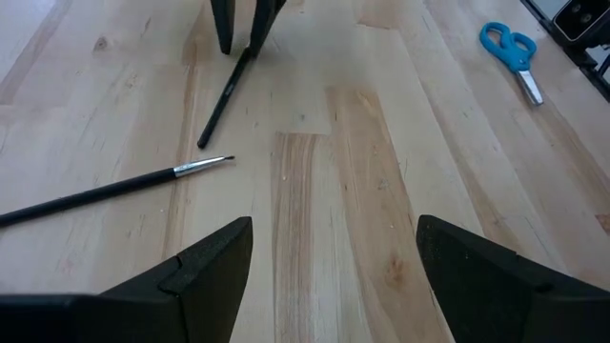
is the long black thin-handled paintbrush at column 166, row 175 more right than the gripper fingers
nope
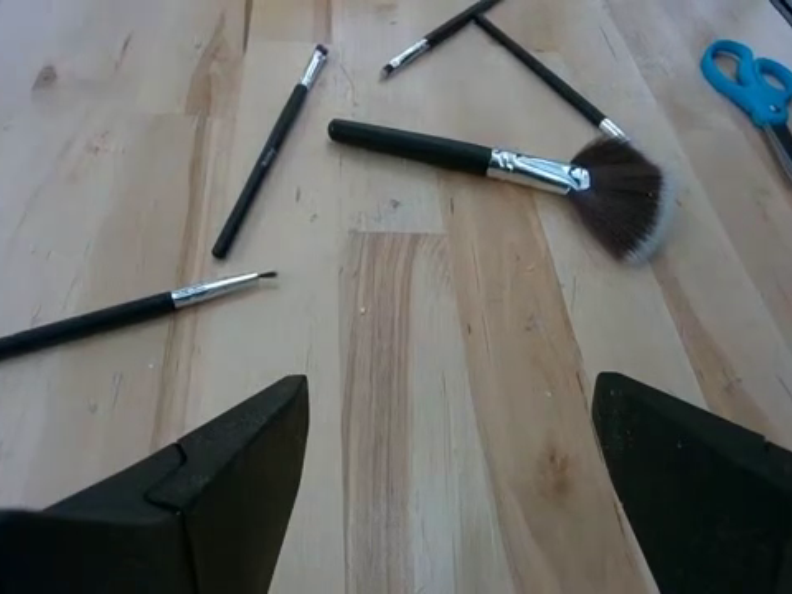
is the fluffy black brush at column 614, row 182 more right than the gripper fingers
yep
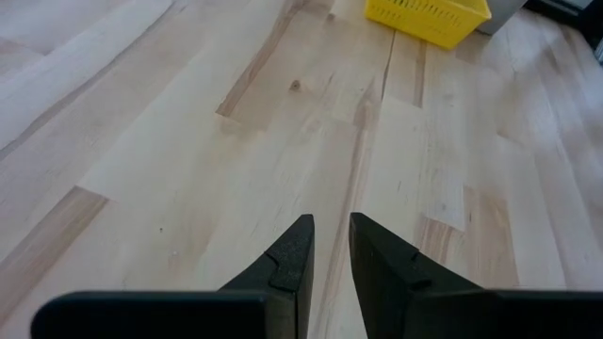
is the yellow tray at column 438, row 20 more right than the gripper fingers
yep
